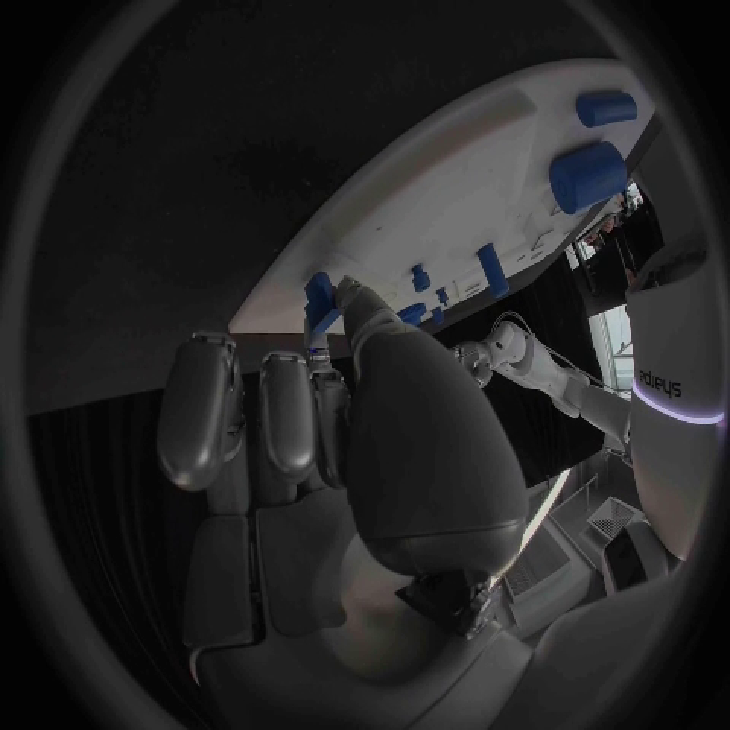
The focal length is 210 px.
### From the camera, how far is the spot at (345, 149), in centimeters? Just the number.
6.9

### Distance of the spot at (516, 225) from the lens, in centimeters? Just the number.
15.5

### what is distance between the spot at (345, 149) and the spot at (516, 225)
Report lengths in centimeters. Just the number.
19.2

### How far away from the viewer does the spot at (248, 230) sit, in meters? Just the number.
0.085

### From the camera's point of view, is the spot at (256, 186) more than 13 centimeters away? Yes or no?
No

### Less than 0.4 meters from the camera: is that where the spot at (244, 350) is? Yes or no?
Yes

